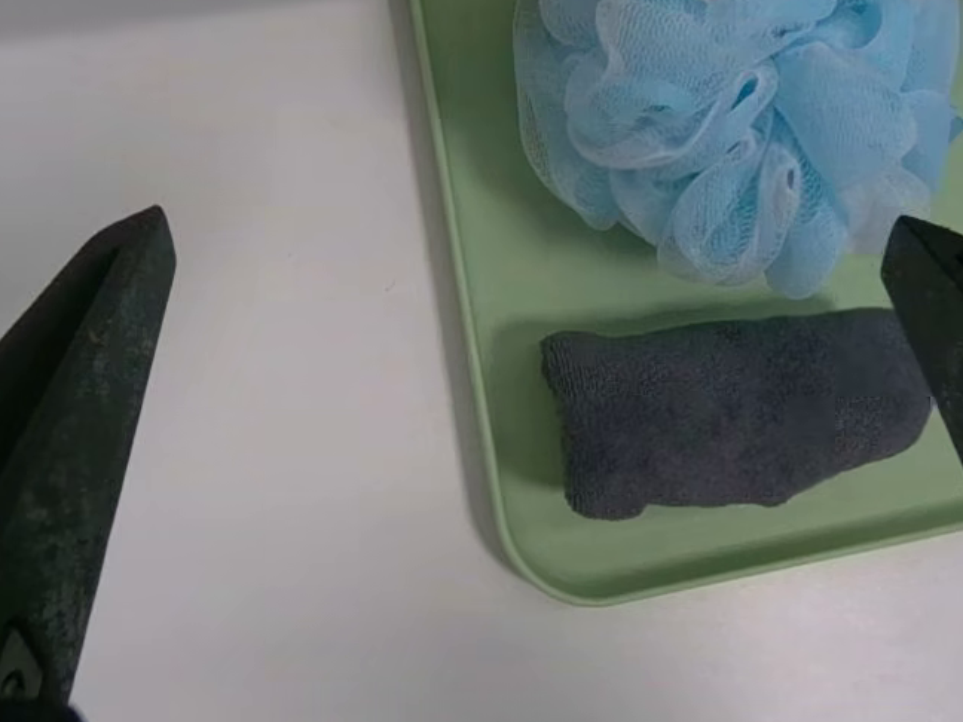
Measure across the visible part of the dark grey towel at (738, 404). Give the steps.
Actual span ≈ 5.7 cm
Endpoints: (732, 322), (746, 503)
Span in the image = √((746 − 732)² + (503 − 322)²) = 182 px
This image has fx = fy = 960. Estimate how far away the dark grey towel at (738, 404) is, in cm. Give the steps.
Depth = focal length × actual span / span in the image = 960 × 5.7 / 182 = 30.1 cm
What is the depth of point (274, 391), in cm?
32.6
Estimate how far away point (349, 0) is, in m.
0.348
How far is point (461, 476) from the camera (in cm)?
33.0
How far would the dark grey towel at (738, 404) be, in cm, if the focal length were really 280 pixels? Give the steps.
Depth = focal length × actual span / span in the image = 280 × 5.7 / 182 = 8.8 cm
